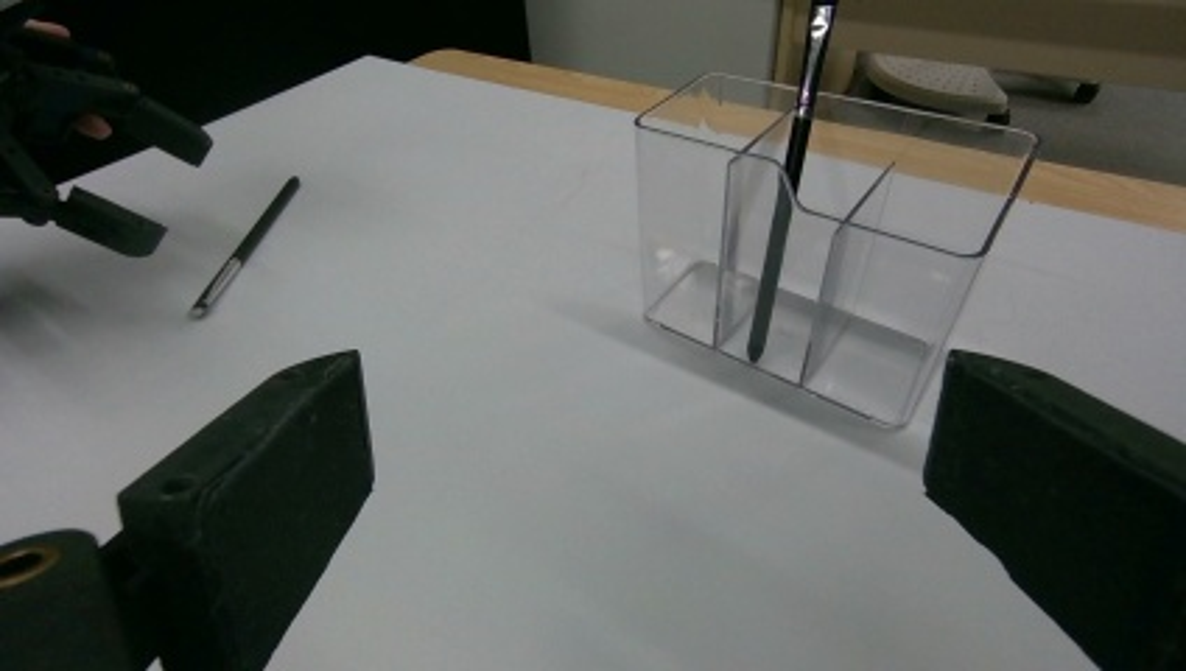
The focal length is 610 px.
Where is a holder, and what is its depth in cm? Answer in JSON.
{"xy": [913, 177], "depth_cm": 23.4}
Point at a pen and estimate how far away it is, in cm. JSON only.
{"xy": [241, 255], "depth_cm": 36.6}
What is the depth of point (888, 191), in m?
0.24
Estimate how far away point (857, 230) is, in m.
0.20
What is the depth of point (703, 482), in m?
0.23
